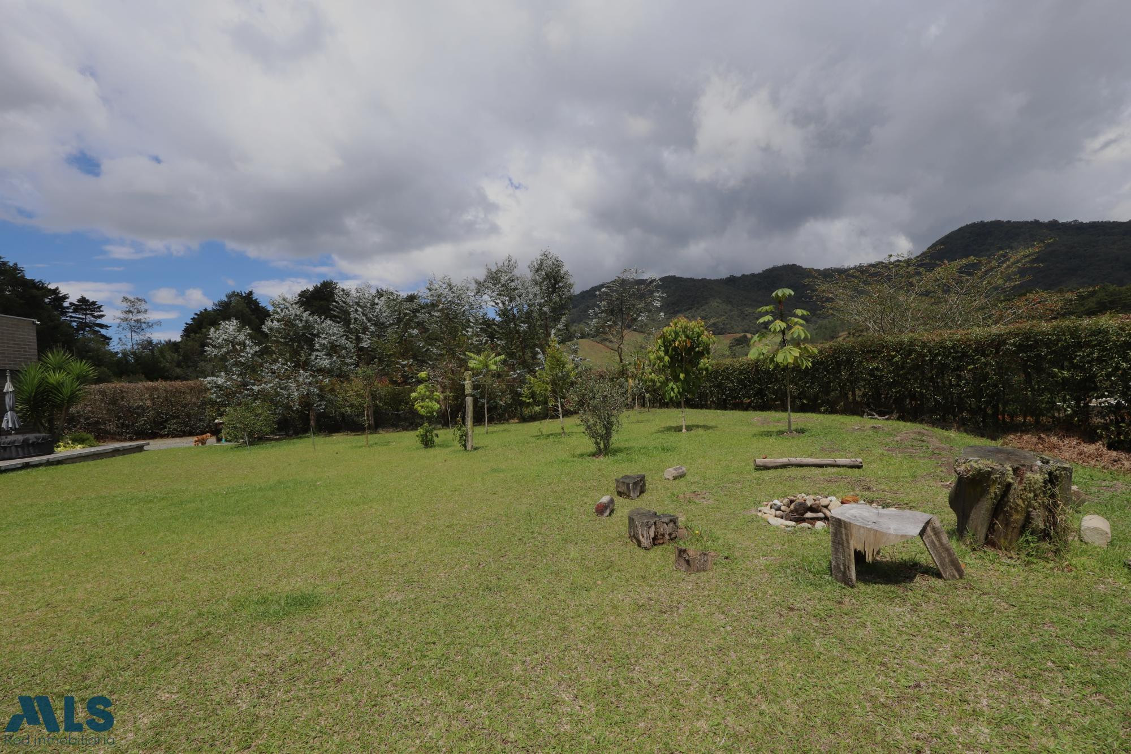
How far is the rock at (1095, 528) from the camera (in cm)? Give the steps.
Endpoints: (1095, 514), (1096, 545)
Actual size ≈ 27.1 cm
Apparent size = √((1096 − 1095)² + (545 − 514)²) = 31 px
Focal length ≈ 450 px
Distance = focal length × actual size ÷ apparent size = 450 × 27.1 ÷ 31 = 393.4 cm
